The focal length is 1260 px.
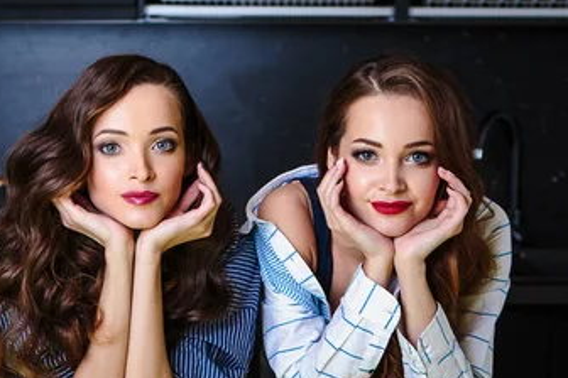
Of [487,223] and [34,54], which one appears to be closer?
[487,223]

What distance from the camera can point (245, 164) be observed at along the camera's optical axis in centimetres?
322

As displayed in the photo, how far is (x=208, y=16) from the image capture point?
2823mm

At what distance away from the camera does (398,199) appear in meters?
1.53

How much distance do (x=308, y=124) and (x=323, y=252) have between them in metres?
1.55

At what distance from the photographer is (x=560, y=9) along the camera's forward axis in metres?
2.88

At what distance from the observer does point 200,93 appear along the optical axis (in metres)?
3.20

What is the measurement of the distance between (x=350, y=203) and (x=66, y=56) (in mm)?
1777

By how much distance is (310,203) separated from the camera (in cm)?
170

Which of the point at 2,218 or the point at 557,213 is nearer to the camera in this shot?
the point at 2,218

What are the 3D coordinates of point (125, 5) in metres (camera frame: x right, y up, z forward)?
(-0.36, 0.41, 2.84)

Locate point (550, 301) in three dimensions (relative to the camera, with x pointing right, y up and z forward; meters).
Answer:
(0.56, -0.24, 2.68)

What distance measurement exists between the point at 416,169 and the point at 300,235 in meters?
0.19

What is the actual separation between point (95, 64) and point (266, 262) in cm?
33

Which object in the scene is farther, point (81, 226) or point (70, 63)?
point (70, 63)

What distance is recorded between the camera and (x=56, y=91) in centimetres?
321

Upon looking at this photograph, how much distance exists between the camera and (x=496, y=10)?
9.34 feet

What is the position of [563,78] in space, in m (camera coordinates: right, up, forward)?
(0.71, 0.28, 3.22)

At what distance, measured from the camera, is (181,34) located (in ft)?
10.5

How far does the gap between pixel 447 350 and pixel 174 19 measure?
1.50 m

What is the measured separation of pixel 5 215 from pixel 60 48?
1.71 m
